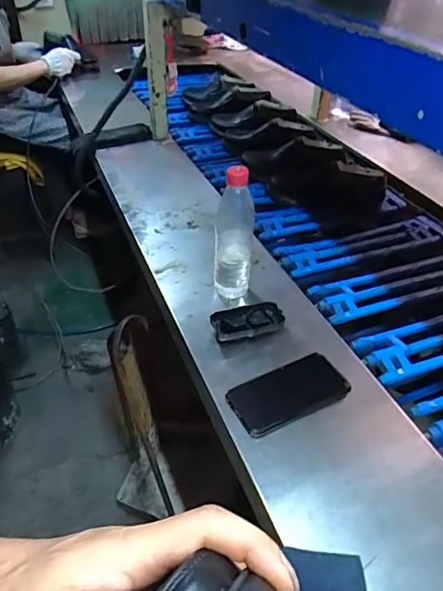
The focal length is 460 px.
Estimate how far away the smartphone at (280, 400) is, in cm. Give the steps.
Edges: (237, 417), (338, 371)
Real size across the view ~ 15.2 cm
Size in the image = sqrt((338 - 237)**2 + (417 - 371)**2) = 111 px
Depth = focal length * real size / size in the image = 460 * 15.2 / 111 = 63.0 cm
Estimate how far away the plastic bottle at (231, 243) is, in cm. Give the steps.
Edges: (234, 165), (231, 304)
Real size across the view ~ 22.2 cm
Size in the image = sqrt((234 - 231)**2 + (304 - 165)**2) = 139 px
Depth = focal length * real size / size in the image = 460 * 22.2 / 139 = 73.5 cm
